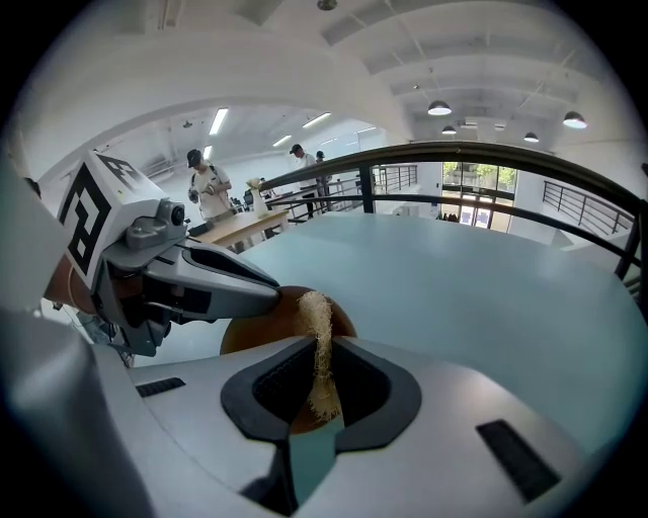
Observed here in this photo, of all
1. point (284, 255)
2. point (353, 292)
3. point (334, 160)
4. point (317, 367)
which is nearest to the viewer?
point (317, 367)

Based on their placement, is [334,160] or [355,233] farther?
[334,160]

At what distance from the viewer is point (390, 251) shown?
310 mm

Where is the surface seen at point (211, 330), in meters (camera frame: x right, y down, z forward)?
(-0.190, 0.116, 0.205)

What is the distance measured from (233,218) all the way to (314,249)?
1.49 m

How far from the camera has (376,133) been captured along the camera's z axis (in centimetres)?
368.3

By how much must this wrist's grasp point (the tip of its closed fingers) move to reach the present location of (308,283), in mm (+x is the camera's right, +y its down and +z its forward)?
(-25, -11, 166)

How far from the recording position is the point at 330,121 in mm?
3697

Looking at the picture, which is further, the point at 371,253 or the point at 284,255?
the point at 284,255

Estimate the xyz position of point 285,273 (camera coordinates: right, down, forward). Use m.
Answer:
(-0.087, 0.028, 0.319)

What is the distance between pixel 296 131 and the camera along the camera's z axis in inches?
161.63

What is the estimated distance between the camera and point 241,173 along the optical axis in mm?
4044

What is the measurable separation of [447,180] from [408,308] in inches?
265.35

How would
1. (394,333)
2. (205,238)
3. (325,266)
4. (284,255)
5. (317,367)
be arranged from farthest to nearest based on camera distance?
(205,238) > (284,255) > (325,266) > (394,333) > (317,367)

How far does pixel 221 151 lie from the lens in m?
3.42

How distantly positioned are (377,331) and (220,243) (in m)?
0.95

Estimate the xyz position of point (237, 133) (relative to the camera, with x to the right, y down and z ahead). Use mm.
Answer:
(-2588, -3727, 3321)

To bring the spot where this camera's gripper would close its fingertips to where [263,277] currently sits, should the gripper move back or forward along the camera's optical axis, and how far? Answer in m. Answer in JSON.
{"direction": "forward", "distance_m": 0.026}

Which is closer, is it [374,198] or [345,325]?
[345,325]

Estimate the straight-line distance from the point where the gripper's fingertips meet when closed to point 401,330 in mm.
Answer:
112

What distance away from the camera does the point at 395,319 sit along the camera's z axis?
0.571 feet

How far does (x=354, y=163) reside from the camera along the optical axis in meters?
0.68

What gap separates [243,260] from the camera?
138 millimetres

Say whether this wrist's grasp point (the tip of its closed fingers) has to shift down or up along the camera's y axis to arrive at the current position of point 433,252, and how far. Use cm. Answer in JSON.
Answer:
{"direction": "up", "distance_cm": 6.9}

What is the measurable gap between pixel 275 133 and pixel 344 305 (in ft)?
19.98

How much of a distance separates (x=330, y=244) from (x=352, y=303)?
8.32 inches

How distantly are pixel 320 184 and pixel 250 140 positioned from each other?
365.8 centimetres
